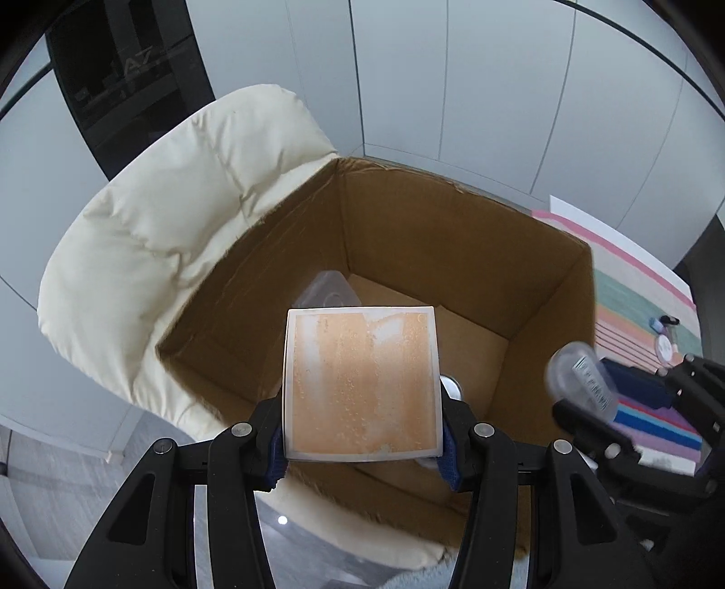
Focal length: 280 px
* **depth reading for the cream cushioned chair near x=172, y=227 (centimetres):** 29.2
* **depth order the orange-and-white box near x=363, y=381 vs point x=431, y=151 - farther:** point x=431, y=151
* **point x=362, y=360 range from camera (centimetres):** 8.8
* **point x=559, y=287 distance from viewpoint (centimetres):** 26.1
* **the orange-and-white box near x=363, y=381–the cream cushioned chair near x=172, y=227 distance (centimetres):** 34.4
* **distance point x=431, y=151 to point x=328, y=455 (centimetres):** 141.6
